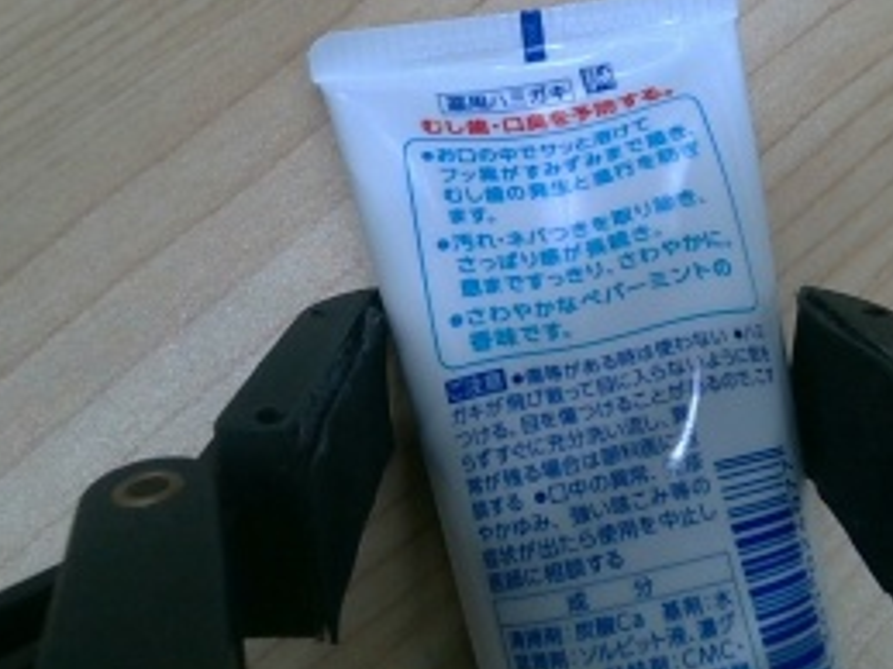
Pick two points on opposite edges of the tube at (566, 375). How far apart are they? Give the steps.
True span ≈ 4.1 cm
Edges: (410, 399), (782, 343)
Span in the image = √((782 − 410)² + (399 − 343)²) = 376 px
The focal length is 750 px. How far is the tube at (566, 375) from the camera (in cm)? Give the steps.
Depth = focal length × true span / span in the image = 750 × 4.1 / 376 = 8.2 cm
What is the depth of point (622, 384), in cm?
8.7
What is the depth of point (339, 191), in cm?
11.0
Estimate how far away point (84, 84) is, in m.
0.108
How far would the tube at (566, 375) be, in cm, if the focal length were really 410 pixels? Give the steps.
Depth = focal length × true span / span in the image = 410 × 4.1 / 376 = 4.5 cm
